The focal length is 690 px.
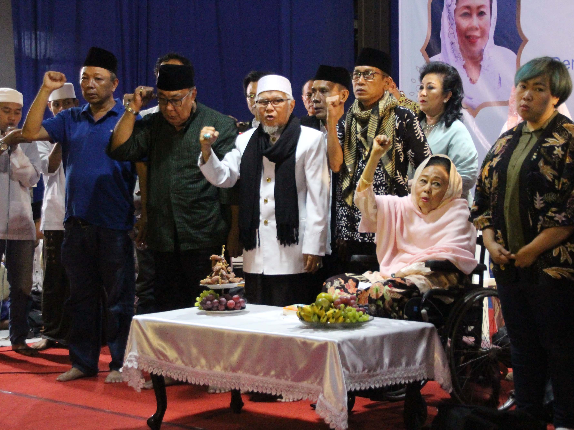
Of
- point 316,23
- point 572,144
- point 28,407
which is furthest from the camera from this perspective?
point 316,23

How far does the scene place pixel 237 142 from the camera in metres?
3.81

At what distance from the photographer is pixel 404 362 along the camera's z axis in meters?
2.58

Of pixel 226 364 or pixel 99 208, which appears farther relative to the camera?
pixel 99 208

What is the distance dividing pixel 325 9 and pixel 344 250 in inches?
125

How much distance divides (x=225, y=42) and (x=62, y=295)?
9.08 ft

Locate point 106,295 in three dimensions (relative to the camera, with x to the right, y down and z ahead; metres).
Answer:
(-1.05, 0.47, 4.02)

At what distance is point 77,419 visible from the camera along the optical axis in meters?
3.07

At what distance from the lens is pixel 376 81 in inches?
141

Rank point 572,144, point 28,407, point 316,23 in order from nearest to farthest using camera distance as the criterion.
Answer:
point 572,144, point 28,407, point 316,23

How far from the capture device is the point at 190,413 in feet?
10.4

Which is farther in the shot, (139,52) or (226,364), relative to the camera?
(139,52)

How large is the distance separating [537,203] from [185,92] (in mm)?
1945

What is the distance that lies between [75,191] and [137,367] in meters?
1.27

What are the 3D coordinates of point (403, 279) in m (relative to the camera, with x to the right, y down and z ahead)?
(0.53, 0.29, 3.11)

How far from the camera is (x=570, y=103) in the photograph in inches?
167

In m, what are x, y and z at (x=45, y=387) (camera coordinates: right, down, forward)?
(-1.29, 0.92, 3.69)

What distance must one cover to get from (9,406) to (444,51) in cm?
360

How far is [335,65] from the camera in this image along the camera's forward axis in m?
6.25

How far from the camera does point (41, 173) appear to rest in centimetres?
463

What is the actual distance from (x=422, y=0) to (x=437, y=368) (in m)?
3.19

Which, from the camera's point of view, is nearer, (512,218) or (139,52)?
(512,218)

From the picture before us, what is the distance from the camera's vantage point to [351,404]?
10.2 feet
